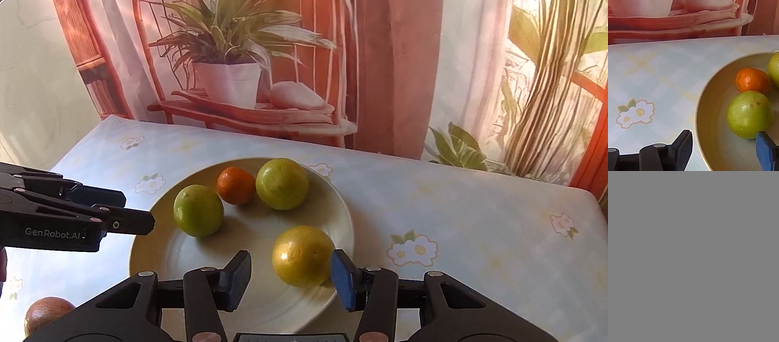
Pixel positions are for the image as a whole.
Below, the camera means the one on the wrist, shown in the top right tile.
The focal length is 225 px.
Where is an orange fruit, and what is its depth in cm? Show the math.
Pixel: (753, 81)
Endpoints: (734, 79), (770, 82)
Size in pixels = sqrt((770 - 734)^2 + (82 - 79)^2) = 36 px
Physical size ≈ 4.1 cm
Distance from the camera = focal length * physical size / size in pixels = 225 * 4.1 / 36 = 25.6 cm
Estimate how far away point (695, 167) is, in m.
0.20
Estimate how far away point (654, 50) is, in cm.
30.9
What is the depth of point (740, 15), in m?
0.43
